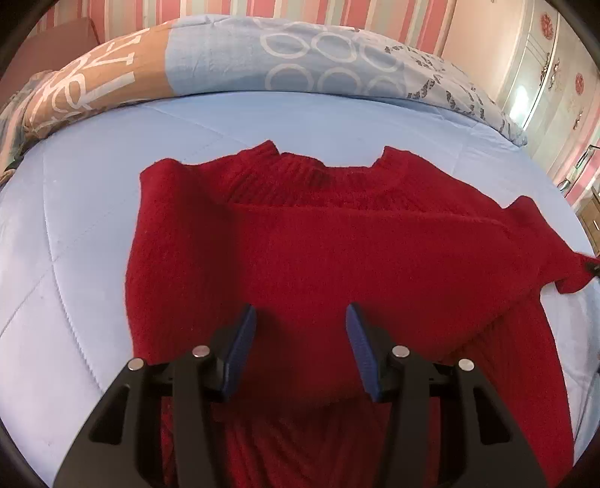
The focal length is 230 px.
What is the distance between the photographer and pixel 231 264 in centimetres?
13.2

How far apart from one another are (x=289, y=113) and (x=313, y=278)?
278 millimetres

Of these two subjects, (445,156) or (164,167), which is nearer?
(164,167)

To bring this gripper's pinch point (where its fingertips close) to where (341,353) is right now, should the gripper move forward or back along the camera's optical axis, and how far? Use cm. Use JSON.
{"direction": "back", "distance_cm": 2.1}

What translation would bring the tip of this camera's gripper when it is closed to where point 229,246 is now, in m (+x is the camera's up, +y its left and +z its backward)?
(0.035, 0.044, -0.009)

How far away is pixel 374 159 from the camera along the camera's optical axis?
25.0 centimetres

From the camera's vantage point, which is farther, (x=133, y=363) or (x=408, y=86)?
(x=408, y=86)

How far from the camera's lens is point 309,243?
146mm

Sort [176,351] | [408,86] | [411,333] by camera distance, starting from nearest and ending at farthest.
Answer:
[176,351] → [411,333] → [408,86]

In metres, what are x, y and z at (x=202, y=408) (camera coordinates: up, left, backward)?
(-0.045, 0.027, -0.048)

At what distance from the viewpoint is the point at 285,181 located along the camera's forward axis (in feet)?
0.58

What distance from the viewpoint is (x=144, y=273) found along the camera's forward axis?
4.10 inches

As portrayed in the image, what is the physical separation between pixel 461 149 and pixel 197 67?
1.711ft

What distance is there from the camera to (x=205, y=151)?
227 millimetres

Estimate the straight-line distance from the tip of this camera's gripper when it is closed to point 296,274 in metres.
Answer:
0.02

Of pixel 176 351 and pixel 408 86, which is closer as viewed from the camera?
pixel 176 351

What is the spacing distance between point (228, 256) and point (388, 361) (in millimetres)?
104

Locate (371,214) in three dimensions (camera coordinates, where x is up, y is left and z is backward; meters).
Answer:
(0.023, -0.052, -0.163)

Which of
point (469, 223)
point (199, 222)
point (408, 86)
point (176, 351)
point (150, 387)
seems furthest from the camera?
point (408, 86)

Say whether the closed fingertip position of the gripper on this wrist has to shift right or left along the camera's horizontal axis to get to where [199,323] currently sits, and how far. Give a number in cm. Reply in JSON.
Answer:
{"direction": "left", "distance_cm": 5.0}

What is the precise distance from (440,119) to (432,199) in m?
0.40

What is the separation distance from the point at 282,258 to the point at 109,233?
0.509ft

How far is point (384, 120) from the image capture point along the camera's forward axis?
33.9 centimetres

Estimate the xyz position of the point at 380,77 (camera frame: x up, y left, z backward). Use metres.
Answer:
(0.350, -0.165, -0.364)

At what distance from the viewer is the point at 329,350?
11.0cm

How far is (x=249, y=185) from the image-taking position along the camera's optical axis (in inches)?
6.82

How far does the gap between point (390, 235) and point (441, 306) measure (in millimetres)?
60
